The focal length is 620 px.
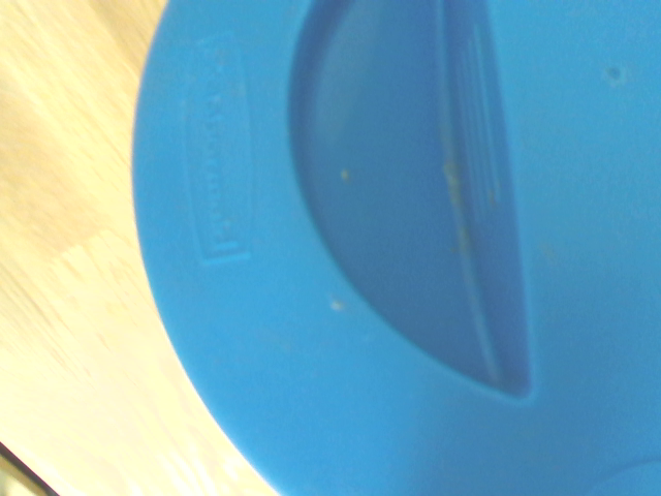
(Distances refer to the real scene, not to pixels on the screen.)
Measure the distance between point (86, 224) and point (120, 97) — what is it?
0.253ft

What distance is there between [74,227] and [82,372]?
102 mm

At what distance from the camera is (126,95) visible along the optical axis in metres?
0.329

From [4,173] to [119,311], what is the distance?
0.336 ft

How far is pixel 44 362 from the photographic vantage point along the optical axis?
1.295 feet

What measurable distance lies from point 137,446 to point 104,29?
0.274 metres

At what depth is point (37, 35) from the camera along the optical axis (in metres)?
0.311

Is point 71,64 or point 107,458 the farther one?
point 107,458

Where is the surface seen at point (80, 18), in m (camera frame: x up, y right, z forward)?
(0.110, -0.124, 0.311)

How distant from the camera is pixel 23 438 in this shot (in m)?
0.419

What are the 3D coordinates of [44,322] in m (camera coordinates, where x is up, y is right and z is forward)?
(-0.049, -0.174, 0.383)

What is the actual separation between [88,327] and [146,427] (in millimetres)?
86

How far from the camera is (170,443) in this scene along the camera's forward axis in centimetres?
43.5

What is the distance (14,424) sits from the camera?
1.355ft

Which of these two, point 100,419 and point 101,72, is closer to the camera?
point 101,72

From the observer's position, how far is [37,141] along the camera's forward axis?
0.333 m

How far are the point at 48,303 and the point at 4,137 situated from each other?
0.102 meters

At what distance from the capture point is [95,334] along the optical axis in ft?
1.281

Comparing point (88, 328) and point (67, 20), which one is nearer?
point (67, 20)

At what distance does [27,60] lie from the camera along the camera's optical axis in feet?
1.035

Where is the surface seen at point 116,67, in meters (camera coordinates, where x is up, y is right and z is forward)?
(0.089, -0.110, 0.323)
